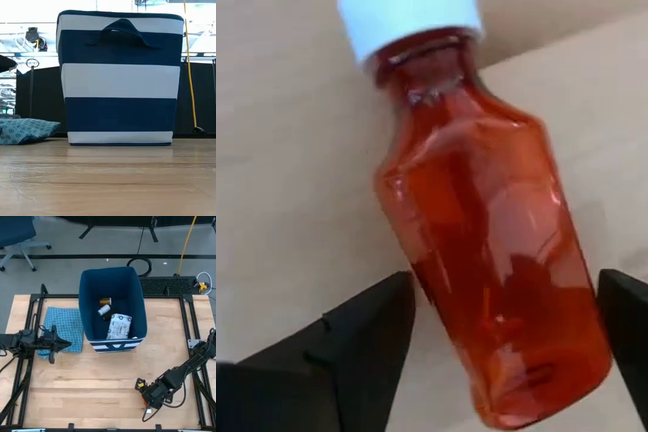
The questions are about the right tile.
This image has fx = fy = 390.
Prompt: sideways offset the white cap seen at (411,21) vs gripper
Response: 0.022 metres to the left

Prompt: From where this photo was taken, how far away is the white cap seen at (411,21)?
Response: 0.080 metres

